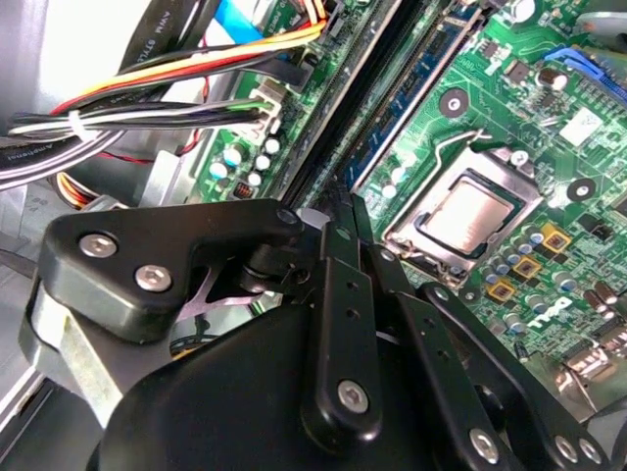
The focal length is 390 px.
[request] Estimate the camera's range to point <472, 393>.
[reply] Its depth is about 0.080 meters.
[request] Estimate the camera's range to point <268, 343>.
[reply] Its depth is about 0.077 meters.
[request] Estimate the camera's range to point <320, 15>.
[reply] Its depth is about 0.119 meters.
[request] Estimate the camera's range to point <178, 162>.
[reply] Its depth is about 0.187 meters.
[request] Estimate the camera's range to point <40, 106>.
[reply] Its depth is about 0.187 meters.
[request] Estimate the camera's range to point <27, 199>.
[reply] Its depth is about 0.148 meters.
